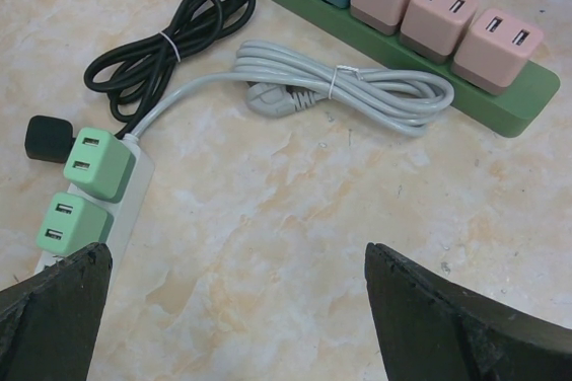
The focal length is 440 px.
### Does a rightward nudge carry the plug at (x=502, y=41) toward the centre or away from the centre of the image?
away from the centre

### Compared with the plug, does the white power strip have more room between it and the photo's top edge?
yes

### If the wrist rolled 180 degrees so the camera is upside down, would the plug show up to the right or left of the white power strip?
left

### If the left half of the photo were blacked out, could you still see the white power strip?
no

